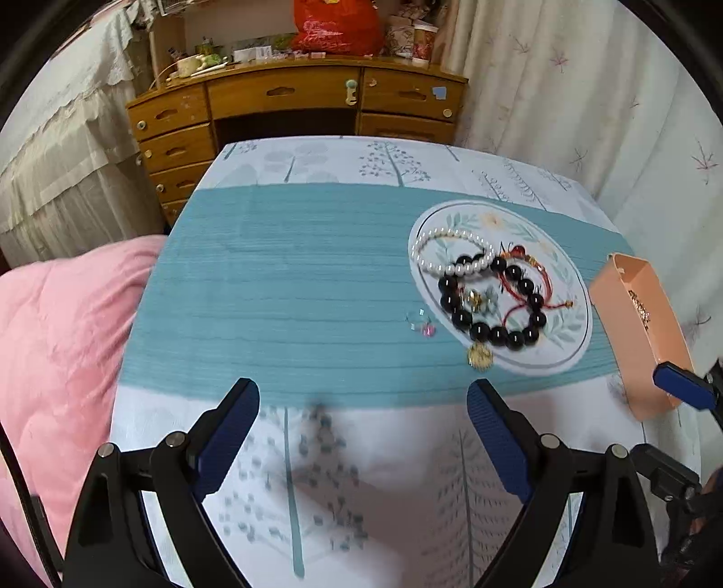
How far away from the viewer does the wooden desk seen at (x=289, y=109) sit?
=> Roughly 694 mm from the viewpoint.
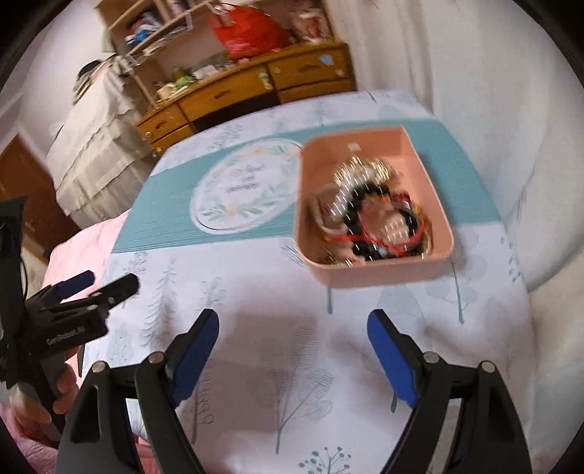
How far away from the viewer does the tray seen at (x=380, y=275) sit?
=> Roughly 166 mm from the viewpoint.
